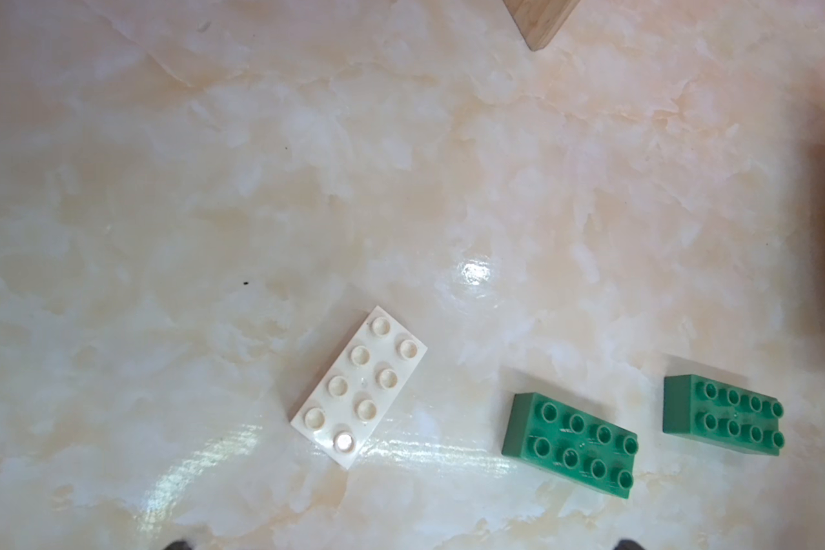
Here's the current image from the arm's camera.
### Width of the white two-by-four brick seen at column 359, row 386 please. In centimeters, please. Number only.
3

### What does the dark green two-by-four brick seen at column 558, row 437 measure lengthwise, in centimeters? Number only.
7

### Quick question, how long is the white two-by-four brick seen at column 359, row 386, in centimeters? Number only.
6

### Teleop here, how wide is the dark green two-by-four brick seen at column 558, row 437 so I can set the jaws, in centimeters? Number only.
3

